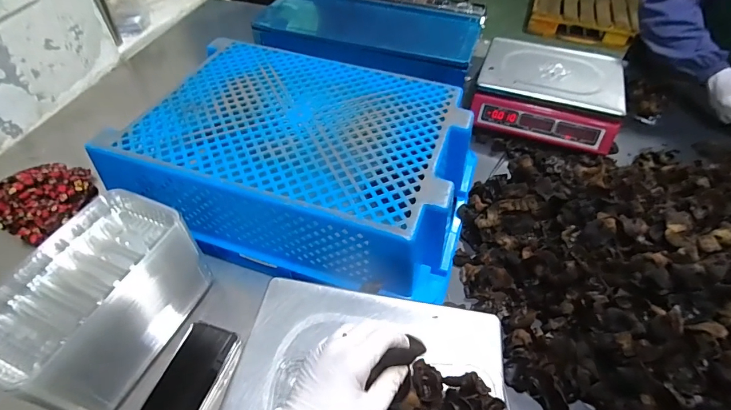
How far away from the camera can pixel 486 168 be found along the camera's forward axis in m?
0.812

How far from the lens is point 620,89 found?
780mm

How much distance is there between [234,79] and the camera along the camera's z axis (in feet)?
2.309

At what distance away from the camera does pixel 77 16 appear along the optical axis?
0.918m

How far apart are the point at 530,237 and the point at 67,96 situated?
1.083 metres

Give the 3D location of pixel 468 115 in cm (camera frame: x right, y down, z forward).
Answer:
(17.3, -15.2, 65.2)

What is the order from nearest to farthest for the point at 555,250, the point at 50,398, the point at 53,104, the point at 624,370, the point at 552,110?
the point at 50,398
the point at 624,370
the point at 555,250
the point at 552,110
the point at 53,104

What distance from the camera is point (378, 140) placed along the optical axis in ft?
1.955

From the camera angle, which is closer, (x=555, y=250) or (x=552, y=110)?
(x=555, y=250)

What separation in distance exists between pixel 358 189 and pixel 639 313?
399 millimetres

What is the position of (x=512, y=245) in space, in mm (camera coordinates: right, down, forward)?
(246, 68, 648)

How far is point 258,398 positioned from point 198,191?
0.303m

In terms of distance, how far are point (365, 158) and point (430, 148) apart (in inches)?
4.10

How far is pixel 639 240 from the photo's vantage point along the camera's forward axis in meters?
0.561

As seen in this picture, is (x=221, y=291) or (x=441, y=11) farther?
(x=441, y=11)

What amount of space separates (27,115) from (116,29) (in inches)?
14.94

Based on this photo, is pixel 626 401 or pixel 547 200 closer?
pixel 626 401

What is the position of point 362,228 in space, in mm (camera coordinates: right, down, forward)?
(-3, 31, 497)

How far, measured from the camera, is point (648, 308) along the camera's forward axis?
0.489 metres

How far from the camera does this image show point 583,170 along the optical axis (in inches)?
28.94

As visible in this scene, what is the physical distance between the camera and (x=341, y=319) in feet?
1.533

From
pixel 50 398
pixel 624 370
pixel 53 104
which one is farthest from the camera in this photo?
pixel 53 104

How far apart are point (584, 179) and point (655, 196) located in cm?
13.6
